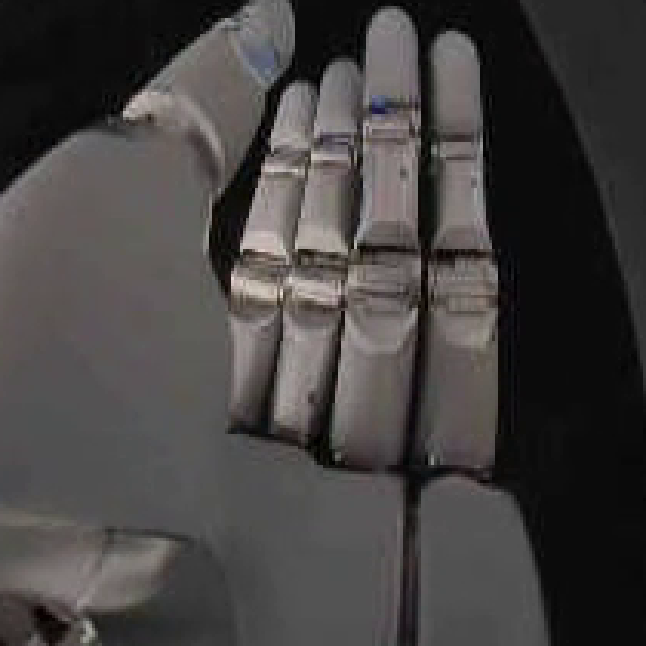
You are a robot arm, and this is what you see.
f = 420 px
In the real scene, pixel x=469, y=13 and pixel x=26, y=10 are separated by 82.7 cm, point to point.
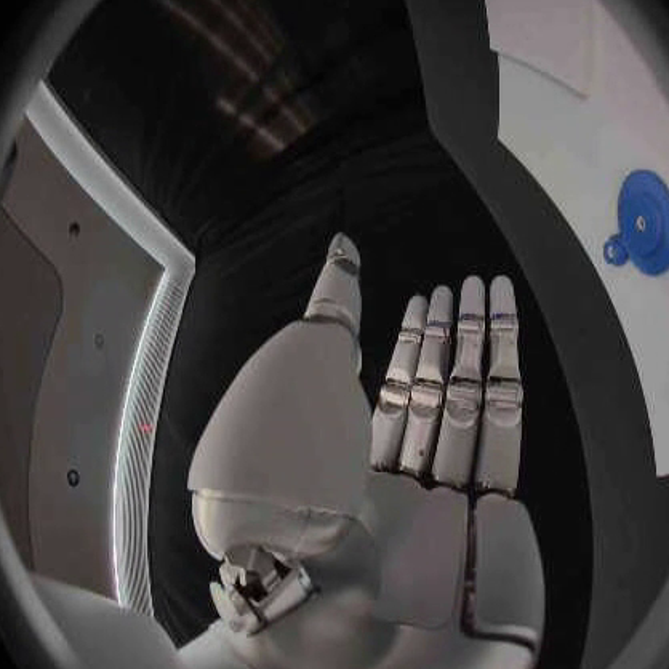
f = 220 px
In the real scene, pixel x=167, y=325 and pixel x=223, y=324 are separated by 61.2 cm, point to point.
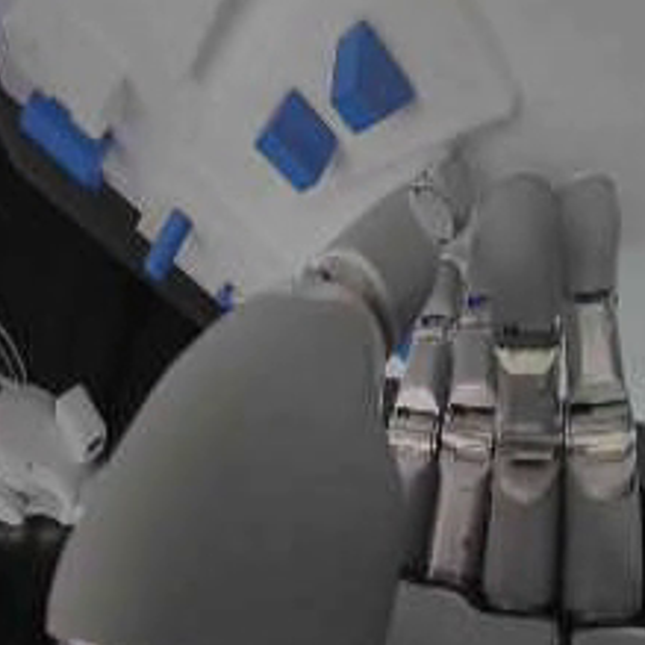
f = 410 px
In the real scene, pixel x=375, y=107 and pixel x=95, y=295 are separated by 122.0 cm, point to point.
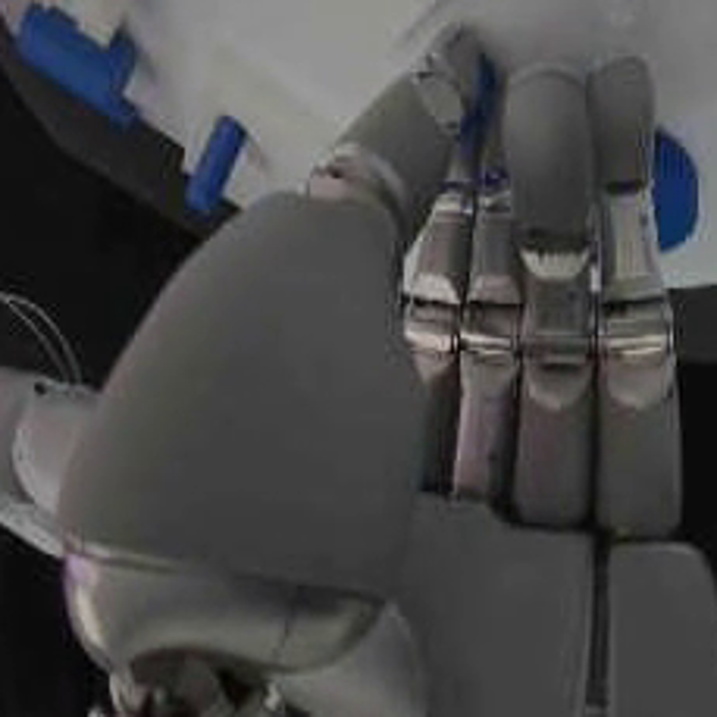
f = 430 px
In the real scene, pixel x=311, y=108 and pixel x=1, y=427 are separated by 32.1 cm, point to point.
